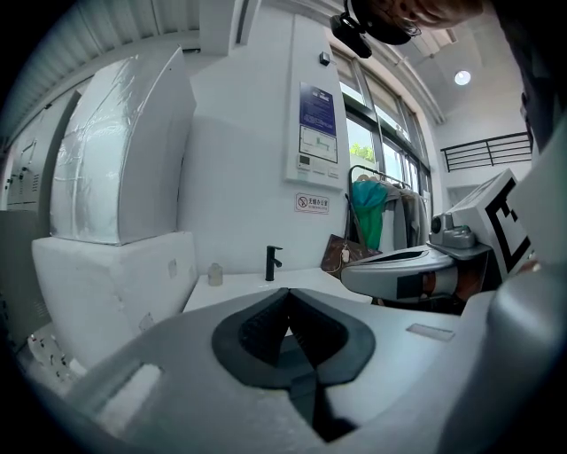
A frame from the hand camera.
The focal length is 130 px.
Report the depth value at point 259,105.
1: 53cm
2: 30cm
1
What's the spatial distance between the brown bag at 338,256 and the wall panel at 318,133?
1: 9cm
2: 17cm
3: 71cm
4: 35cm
3
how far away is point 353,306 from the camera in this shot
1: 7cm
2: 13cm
1
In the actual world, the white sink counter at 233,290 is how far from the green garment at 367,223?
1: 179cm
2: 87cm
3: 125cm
2
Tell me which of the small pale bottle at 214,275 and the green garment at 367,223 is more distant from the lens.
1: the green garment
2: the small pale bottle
1
